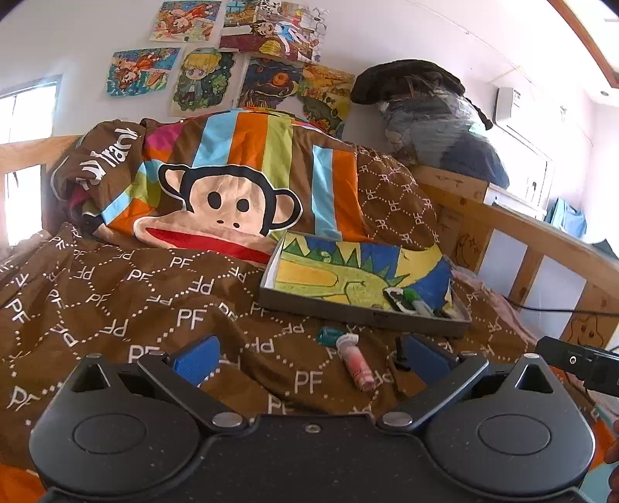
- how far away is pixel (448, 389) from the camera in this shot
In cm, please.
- 6.9 cm
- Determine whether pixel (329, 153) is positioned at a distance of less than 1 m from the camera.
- Yes
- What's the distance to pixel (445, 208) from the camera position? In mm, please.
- 904 mm
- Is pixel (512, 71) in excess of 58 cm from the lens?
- Yes
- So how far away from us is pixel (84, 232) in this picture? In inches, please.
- 16.9 in
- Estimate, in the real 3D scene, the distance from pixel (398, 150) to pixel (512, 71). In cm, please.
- 139.2 cm
